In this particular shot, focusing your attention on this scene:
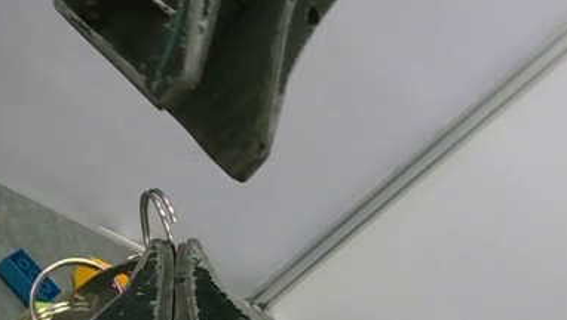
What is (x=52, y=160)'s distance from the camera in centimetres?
81.5

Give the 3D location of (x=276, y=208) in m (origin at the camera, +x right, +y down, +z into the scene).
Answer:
(-0.014, 0.076, 1.021)

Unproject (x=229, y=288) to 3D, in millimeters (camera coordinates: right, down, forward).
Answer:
(-96, 220, 1094)

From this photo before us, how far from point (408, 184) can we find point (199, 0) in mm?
902

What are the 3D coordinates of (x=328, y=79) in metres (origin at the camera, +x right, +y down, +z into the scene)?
(0.058, -0.111, 0.909)

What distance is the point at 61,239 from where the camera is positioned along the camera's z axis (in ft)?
2.410

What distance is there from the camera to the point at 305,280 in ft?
3.635

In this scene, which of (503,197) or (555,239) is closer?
(555,239)

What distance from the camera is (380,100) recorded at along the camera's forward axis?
967 millimetres

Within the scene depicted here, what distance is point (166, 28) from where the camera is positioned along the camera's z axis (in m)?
0.194

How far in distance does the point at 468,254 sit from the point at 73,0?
0.836 m

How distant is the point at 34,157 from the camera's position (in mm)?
801

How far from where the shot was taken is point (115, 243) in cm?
82.9

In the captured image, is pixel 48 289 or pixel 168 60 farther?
pixel 48 289

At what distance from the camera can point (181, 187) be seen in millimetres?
922

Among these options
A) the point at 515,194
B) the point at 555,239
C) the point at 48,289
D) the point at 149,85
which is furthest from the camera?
the point at 515,194

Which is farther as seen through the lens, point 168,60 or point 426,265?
point 426,265

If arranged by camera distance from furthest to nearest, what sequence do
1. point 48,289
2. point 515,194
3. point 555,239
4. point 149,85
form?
point 515,194, point 555,239, point 48,289, point 149,85

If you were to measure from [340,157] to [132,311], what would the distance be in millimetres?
915

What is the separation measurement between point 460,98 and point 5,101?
66.3cm

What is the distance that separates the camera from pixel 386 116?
0.989 m

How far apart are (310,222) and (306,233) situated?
2.3 cm

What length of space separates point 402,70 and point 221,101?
2.523 ft
